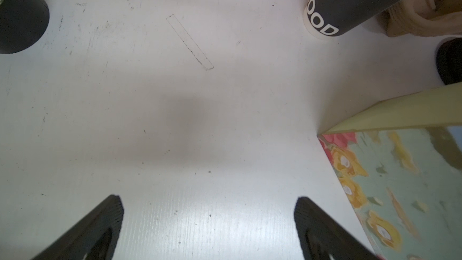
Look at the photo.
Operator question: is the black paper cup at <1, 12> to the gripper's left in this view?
Yes

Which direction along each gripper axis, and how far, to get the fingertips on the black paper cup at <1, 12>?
Left 0.207 m, up 0.087 m, forward 0.141 m

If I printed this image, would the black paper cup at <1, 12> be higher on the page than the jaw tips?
Yes

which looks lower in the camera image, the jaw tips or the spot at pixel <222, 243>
The spot at pixel <222, 243>

